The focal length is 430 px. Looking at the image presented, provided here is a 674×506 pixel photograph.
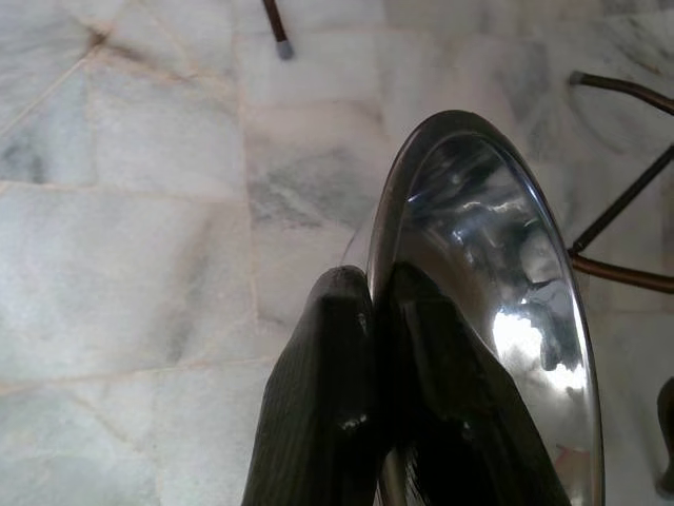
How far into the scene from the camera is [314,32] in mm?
812

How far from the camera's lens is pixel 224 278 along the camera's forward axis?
2.184 feet

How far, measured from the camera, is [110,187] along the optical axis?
0.663 m

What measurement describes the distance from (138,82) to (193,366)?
47.4 cm

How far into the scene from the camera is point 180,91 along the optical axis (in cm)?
71.6

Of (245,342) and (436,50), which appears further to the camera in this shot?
(436,50)

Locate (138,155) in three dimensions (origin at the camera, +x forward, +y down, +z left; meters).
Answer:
(0.681, -0.163, 0.325)

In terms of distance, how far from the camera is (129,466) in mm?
588

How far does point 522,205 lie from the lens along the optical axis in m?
0.193

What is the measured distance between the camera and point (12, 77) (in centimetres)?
66.8

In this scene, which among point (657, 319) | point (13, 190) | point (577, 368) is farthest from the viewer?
point (657, 319)

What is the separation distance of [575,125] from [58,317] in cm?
97.6

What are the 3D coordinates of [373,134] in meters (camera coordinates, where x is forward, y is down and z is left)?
(0.786, -0.225, -0.060)

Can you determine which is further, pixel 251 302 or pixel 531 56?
pixel 531 56

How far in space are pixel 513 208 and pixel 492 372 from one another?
0.475 ft

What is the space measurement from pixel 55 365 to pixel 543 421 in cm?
64.5

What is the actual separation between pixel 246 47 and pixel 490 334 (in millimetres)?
743

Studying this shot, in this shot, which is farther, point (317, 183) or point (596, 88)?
point (596, 88)

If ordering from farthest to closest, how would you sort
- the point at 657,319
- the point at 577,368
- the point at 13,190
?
the point at 657,319
the point at 13,190
the point at 577,368

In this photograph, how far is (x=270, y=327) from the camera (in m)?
0.661

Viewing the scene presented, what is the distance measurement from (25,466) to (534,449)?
72.1 cm

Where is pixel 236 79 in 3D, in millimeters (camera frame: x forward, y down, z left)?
(745, -312, 184)

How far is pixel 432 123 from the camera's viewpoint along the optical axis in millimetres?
126
